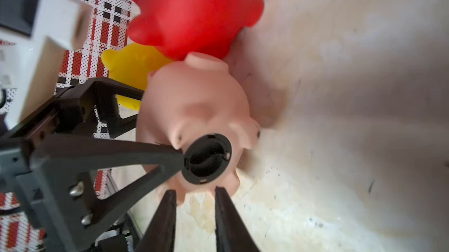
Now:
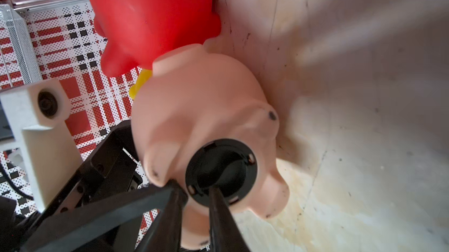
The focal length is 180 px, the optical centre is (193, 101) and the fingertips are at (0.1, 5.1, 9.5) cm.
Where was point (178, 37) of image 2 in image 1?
[204, 45]
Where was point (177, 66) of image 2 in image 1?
[208, 70]
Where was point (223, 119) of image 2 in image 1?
[229, 121]
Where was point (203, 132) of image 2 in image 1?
[214, 124]
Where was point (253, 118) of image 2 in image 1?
[246, 130]
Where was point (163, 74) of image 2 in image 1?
[198, 69]
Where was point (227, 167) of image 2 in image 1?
[211, 155]
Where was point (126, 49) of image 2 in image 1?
[163, 29]
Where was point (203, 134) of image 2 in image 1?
[213, 125]
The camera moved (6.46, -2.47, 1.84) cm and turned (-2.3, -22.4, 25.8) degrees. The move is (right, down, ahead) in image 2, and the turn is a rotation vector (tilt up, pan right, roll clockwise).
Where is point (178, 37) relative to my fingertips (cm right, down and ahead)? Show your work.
In image 1: (204, 45)
Lens distortion: small
With the camera's turn undone = (204, 45) rotated by (2.3, 22.4, -25.8) degrees = (247, 17)
Disparity in x = 247 - 178 = 69 px
Pixels from centre = 247 - 193 = 54 px
Depth = (focal length * move right - pixels from centre * move ahead) / disparity = (180 * 6.46 - 54 * 1.84) / 69 = (1162.8 - 99.36) / 69 = 1063.44 / 69 = 15.4 cm
Right of the camera: about -1.2 cm
Down from the camera: about -5.1 cm
From the fingertips = (right, down, depth) - fingertips = (-1.2, -5.1, 15.4) - (0.1, 5.1, 9.5) = (-1.3, -10.2, 5.9) cm
Between the fingers? no
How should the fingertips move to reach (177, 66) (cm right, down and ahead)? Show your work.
In image 1: (208, 70)
Lens distortion: small
With the camera's turn undone = (208, 70) rotated by (2.3, 22.4, -25.8) degrees = (264, 39)
Disparity in x = 264 - 177 = 87 px
Pixels from centre = 264 - 193 = 71 px
Depth = (focal length * move right - pixels from centre * move ahead) / disparity = (180 * 6.46 - 71 * 1.84) / 87 = (1162.8 - 130.64) / 87 = 1032.16 / 87 = 11.9 cm
Right of the camera: about -1.0 cm
Down from the camera: about -2.1 cm
From the fingertips = (right, down, depth) - fingertips = (-1.0, -2.1, 11.9) - (0.1, 5.1, 9.5) = (-1.1, -7.2, 2.4) cm
Between the fingers? no
